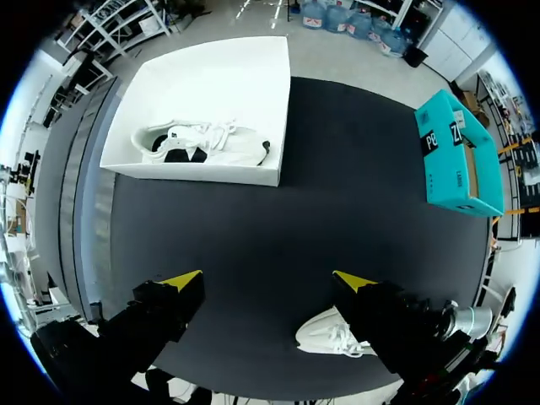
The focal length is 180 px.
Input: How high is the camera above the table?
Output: 358 mm
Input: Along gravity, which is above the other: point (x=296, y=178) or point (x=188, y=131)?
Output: point (x=188, y=131)
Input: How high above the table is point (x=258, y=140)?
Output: 56 mm
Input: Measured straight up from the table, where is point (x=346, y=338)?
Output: 78 mm
